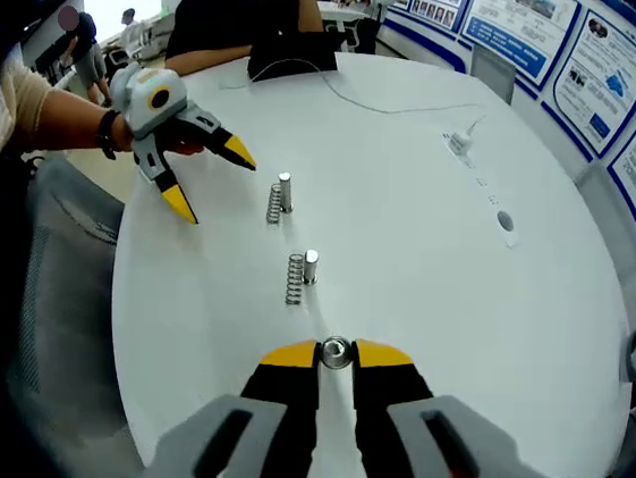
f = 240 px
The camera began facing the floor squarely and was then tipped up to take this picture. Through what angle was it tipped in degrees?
29
